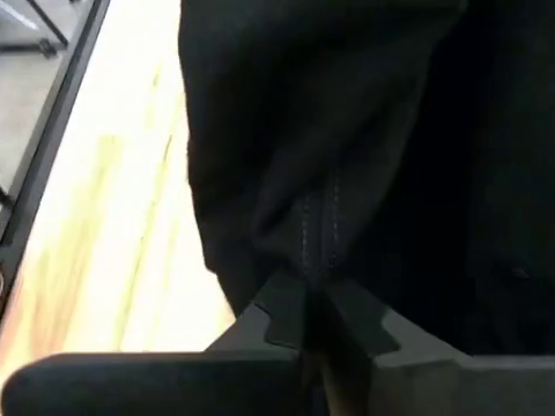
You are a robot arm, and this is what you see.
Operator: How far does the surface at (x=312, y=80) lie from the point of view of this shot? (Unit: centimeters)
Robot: 9.0 centimeters
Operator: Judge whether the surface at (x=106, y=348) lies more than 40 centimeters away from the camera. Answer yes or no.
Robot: No
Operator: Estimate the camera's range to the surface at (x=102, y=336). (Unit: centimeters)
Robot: 16.2 centimeters
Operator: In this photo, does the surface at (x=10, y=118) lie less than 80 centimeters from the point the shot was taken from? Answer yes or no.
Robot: No
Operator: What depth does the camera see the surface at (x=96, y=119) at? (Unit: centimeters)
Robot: 23.6 centimeters
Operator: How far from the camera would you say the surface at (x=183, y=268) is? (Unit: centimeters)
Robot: 18.0 centimeters
